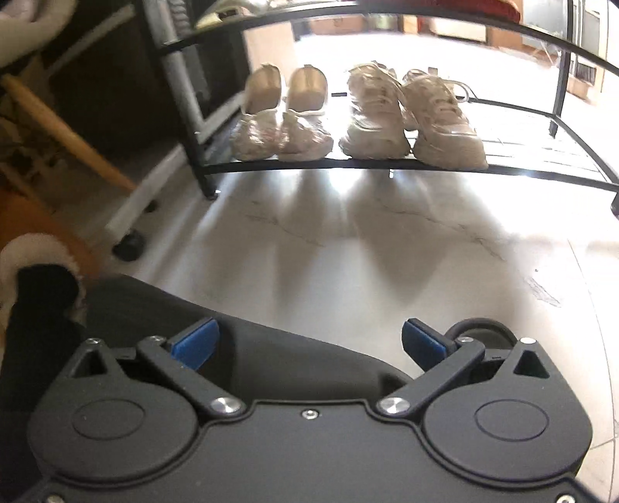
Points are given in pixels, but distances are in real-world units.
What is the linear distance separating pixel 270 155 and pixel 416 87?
0.226 metres

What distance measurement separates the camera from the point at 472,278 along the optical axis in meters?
0.283

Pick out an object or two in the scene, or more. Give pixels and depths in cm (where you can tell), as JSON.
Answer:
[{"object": "black boot", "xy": [271, 348]}, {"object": "black metal shoe rack", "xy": [387, 165], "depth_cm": 36.1}, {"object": "pale tiled floor", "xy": [387, 252], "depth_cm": 32.6}]

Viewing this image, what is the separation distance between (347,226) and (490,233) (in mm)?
190

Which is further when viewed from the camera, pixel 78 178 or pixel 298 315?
pixel 78 178

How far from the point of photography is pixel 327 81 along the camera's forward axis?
0.416 meters

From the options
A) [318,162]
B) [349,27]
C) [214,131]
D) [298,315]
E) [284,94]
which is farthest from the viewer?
[349,27]

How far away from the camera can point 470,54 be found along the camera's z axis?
4.110 feet

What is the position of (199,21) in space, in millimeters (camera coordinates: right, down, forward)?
(-162, -342, 294)

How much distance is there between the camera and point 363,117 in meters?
0.355

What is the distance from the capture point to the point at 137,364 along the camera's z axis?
0.073 metres

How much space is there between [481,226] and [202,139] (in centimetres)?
49.2

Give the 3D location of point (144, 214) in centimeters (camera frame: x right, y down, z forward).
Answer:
(-29.8, -7.3, 45.4)

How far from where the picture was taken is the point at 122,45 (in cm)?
36.0

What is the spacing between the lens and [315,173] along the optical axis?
0.448m

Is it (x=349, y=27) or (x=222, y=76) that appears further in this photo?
(x=349, y=27)

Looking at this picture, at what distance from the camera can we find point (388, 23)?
6.583 ft

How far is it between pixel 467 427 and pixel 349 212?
0.345m
